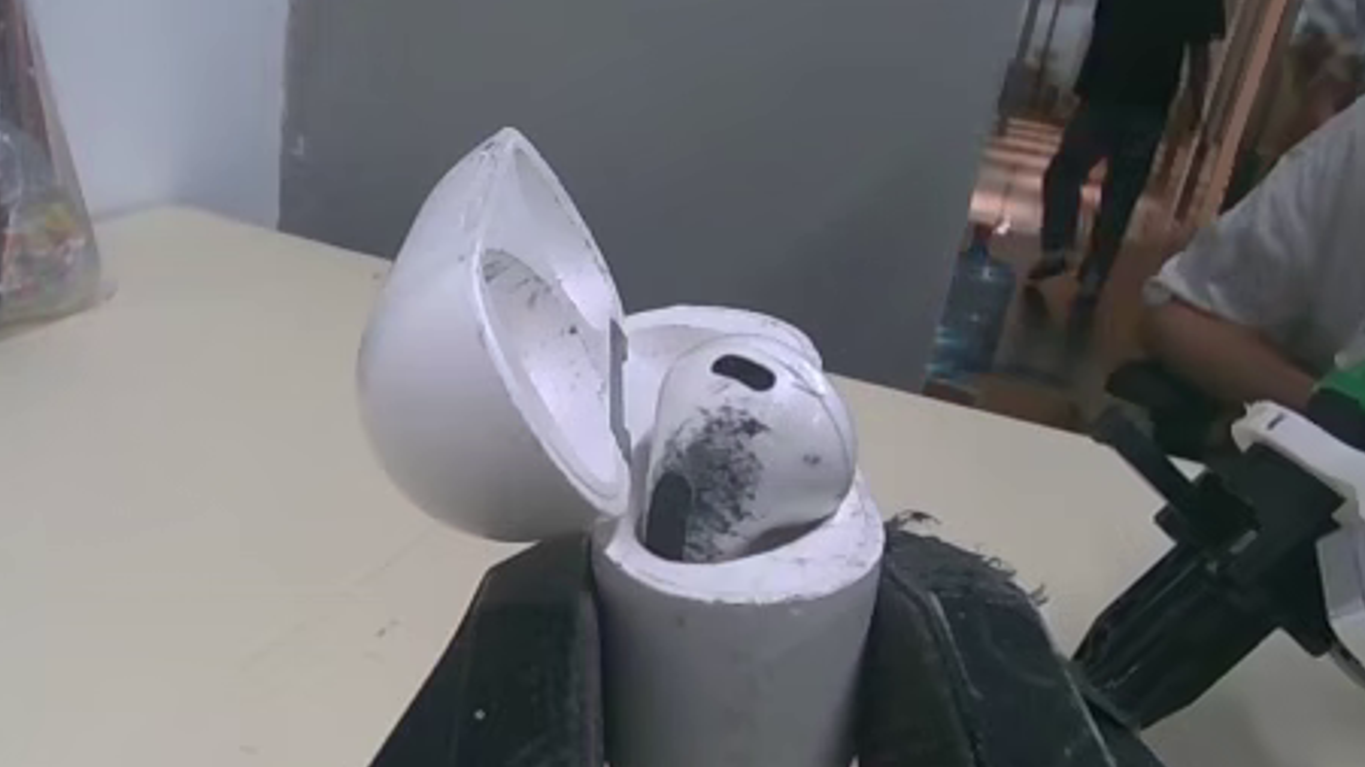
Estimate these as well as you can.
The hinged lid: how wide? around 1.9 centimetres
